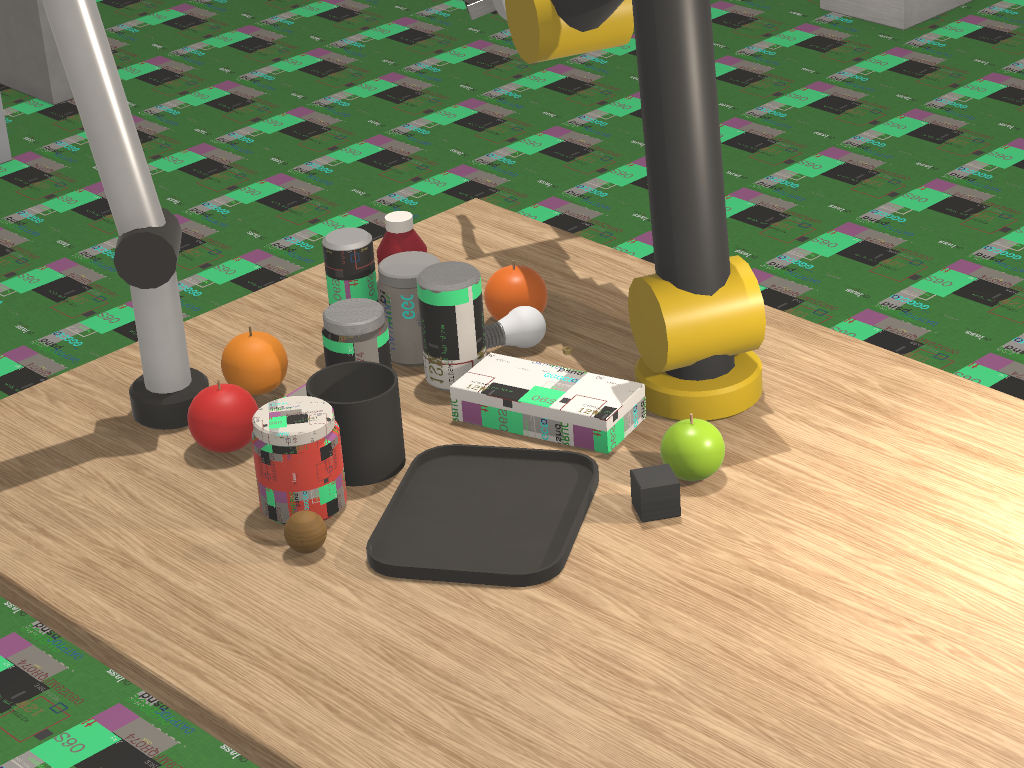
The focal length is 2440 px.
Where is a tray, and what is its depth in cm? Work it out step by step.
Location: (484, 515)
Edges: (386, 507), (582, 522)
Size in pixels = sqrt((582 - 386)**2 + (522 - 507)**2) = 197 px
True size ~ 19.2 cm
Depth = focal length * true size / size in pixels = 2440 * 19.2 / 197 = 237.8 cm
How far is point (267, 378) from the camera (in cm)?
252.3
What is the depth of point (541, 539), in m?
2.25
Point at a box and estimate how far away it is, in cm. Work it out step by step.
Location: (548, 402)
Edges: (453, 383), (640, 421)
Size in pixels = sqrt((640 - 453)**2 + (421 - 383)**2) = 191 px
True size ~ 19.3 cm
Depth = focal length * true size / size in pixels = 2440 * 19.3 / 191 = 246.6 cm
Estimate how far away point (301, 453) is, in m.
2.27
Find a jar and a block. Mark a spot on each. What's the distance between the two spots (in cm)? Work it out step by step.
Jar: pixel (298, 458), depth ~ 227.0 cm
Block: pixel (655, 493), depth ~ 226.1 cm
Difference across the image ~ 33.3 cm
Depth difference = 227.0 - 226.1 = 0.9 cm
Total distance = sqrt(difference across the image**2 + depth difference**2) = sqrt(33.3**2 + 0.9**2) = 33.3 cm
